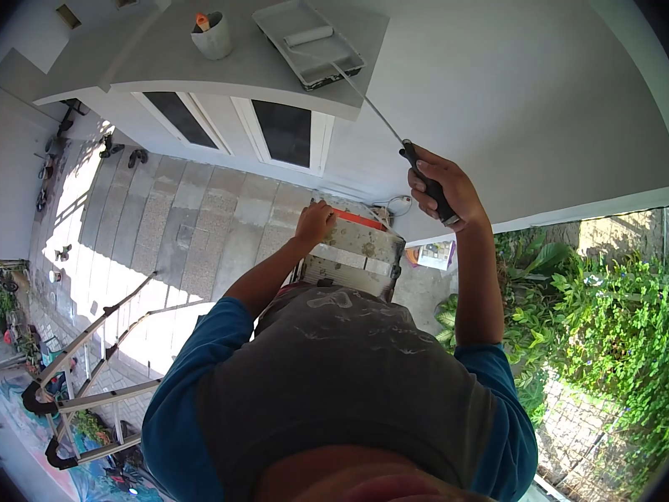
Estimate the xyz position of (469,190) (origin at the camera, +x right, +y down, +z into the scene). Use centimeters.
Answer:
(18.6, -8.3, 31.4)

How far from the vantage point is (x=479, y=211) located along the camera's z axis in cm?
32.7

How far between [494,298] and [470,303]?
0.147 ft

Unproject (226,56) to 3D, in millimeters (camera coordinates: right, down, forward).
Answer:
(-269, -489, 467)

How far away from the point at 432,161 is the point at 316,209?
387mm

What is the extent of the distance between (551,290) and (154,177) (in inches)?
173.42

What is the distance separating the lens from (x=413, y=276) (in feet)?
8.869

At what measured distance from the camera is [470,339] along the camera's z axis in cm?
40.8

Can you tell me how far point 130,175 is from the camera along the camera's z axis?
236.1 centimetres

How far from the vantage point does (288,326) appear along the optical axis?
28.1cm

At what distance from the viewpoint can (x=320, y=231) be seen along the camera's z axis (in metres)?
0.658

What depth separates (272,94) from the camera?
51.7 centimetres

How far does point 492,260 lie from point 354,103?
438mm

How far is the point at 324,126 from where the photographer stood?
1371 mm

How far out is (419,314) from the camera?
2.665m

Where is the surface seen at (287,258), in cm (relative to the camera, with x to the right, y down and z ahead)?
(-11.0, 1.9, 60.4)
